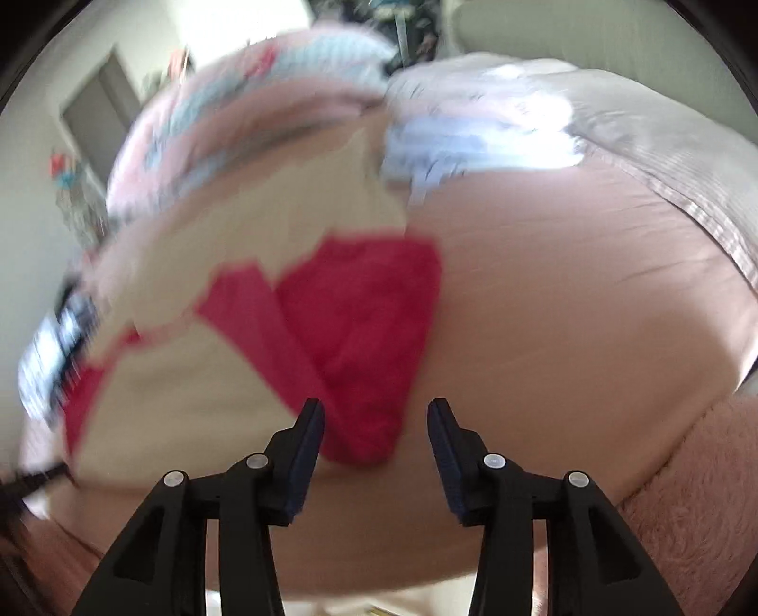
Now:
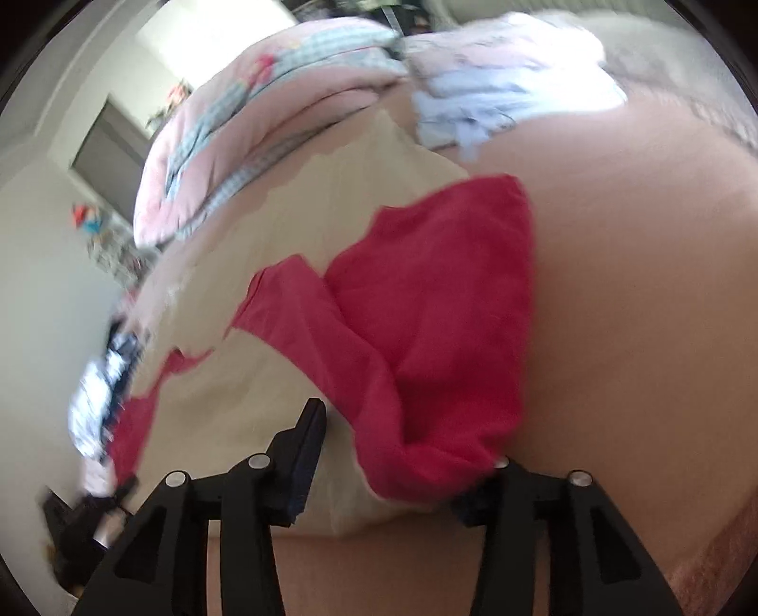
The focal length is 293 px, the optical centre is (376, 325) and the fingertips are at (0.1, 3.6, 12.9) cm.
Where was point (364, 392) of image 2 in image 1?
[300, 388]
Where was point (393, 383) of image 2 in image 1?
[322, 385]
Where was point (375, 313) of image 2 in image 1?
[312, 327]
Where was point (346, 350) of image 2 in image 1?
[288, 353]
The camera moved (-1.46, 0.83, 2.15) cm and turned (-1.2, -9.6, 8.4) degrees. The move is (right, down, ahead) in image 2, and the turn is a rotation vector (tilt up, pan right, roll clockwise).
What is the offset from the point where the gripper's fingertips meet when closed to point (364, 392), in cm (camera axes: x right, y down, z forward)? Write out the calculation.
In image 1: (300, 388)
Lens distortion: too large to triangulate
Depth by eye ≈ 11.7 cm
Right of the camera = (x - centre x) · depth / focal length = (364 - 376) · 11.7 / 293 = -0.5 cm
Down from the camera = (y - centre y) · depth / focal length = (392 - 325) · 11.7 / 293 = 2.7 cm
Offset = (right, down, depth) - fingertips = (-0.5, 2.7, 11.7) - (0.1, 3.6, 12.9) = (-0.6, -0.9, -1.2) cm
Between the fingers? maybe
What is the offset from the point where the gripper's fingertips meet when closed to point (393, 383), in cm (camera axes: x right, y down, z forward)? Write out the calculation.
In image 1: (322, 385)
Lens distortion: too large to triangulate
Depth by eye ≈ 11.2 cm
Right of the camera = (x - centre x) · depth / focal length = (393 - 376) · 11.2 / 293 = 0.6 cm
Down from the camera = (y - centre y) · depth / focal length = (383 - 325) · 11.2 / 293 = 2.2 cm
Offset = (right, down, depth) - fingertips = (0.6, 2.2, 11.2) - (0.1, 3.6, 12.9) = (0.5, -1.4, -1.7) cm
Between the fingers? maybe
